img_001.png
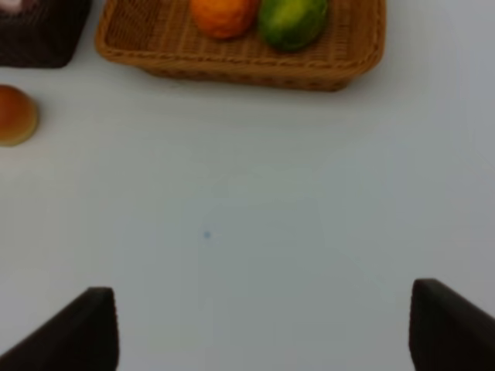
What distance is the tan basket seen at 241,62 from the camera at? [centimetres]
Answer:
44.9 cm
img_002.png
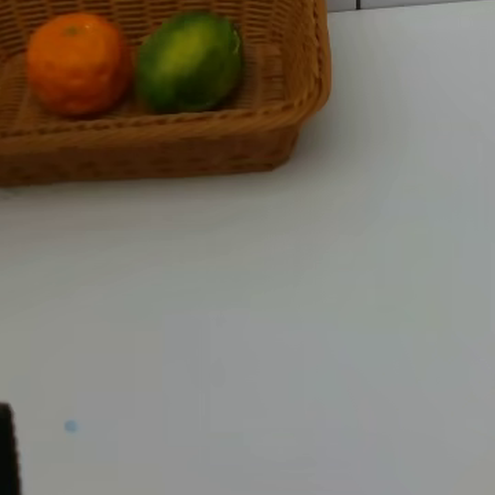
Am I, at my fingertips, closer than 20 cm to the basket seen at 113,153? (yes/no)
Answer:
No
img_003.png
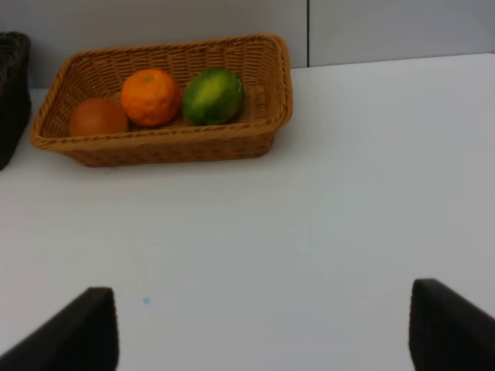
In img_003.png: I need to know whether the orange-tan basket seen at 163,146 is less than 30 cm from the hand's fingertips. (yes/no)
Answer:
No
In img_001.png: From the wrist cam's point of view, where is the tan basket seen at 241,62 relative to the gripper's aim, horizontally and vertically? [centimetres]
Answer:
0.8 cm to the left, then 1.5 cm up
